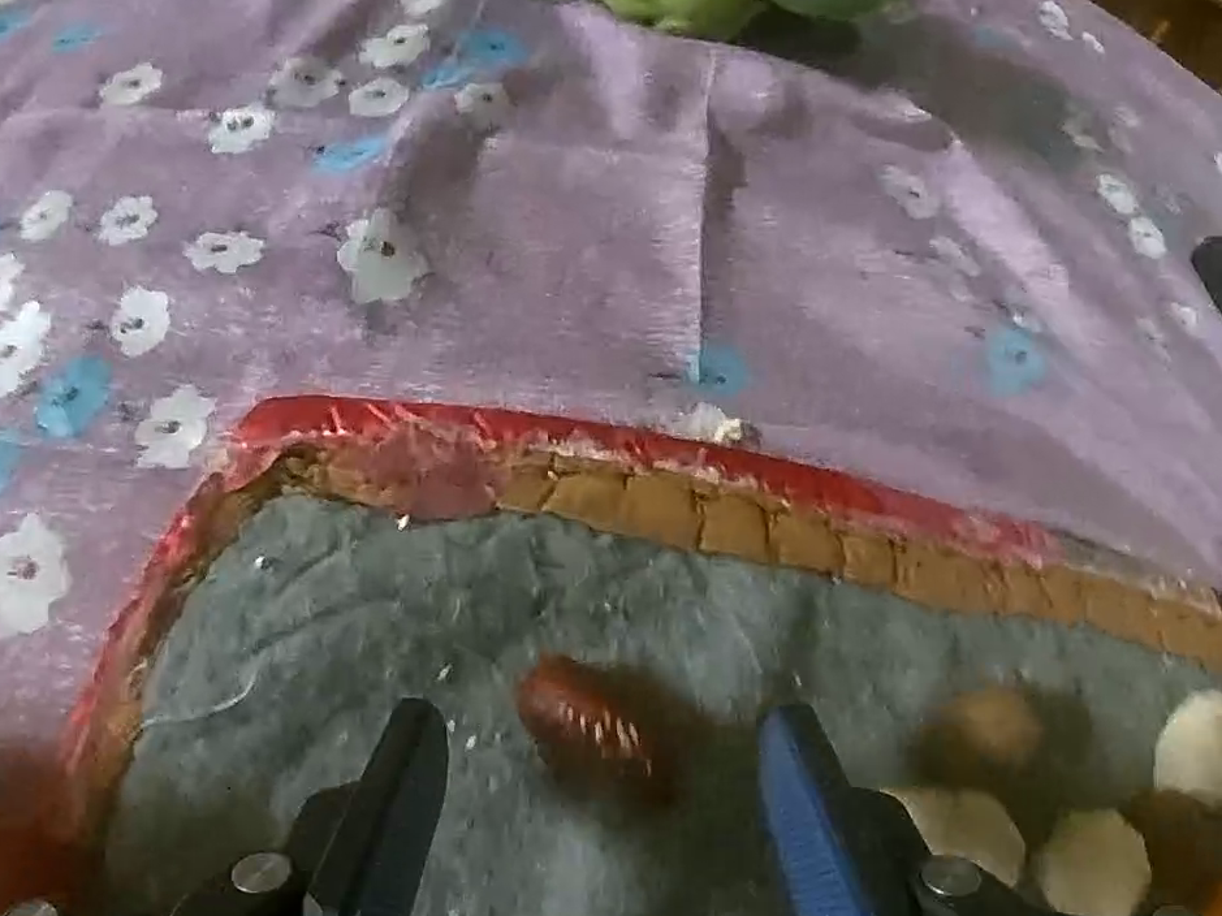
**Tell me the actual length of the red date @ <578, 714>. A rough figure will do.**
0.03 m.

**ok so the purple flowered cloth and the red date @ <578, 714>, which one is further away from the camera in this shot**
The purple flowered cloth.

